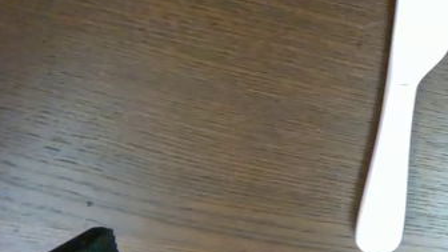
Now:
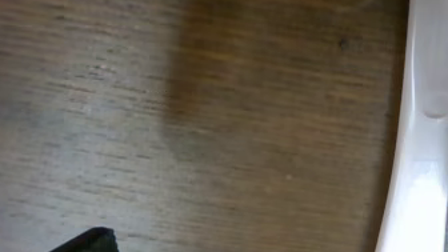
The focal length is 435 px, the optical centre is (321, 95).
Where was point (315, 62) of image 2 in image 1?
[344, 54]
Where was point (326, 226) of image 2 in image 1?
[335, 167]
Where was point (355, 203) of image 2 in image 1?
[355, 149]
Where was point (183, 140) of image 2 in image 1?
[261, 101]
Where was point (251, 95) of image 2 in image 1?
[307, 73]
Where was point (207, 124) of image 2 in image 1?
[278, 91]
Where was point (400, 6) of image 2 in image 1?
[388, 27]
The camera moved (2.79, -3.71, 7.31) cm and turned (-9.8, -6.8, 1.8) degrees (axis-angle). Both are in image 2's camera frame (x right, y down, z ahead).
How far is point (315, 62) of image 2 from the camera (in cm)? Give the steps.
Match in image 1: (344, 54)
Lens distortion: small
Corrected for the turn = (344, 54) rotated by (9.8, 6.8, -1.8) degrees = (395, -26)
Disparity in y = -26 − 62 = -88 px
Pixels from centre = -26 − 95 = -121 px
Depth = (focal length × move down − pixels from centre × move ahead) / disparity = (435 × (-3.71) − (-121) × 7.31) / (-88) = (-1613.85 − (-884.51)) / (-88) = -729.34 / (-88) = 8.3 cm
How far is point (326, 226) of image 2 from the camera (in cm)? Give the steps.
Match in image 1: (335, 167)
Lens distortion: small
Corrected for the turn = (335, 167) rotated by (9.8, 6.8, -1.8) degrees = (388, 91)
Disparity in y = 91 − 226 = -135 px
Pixels from centre = 91 − 95 = -4 px
Depth = (focal length × move down − pixels from centre × move ahead) / disparity = (435 × (-3.71) − (-4) × 7.31) / (-135) = (-1613.85 − (-29.24)) / (-135) = -1584.61 / (-135) = 11.7 cm
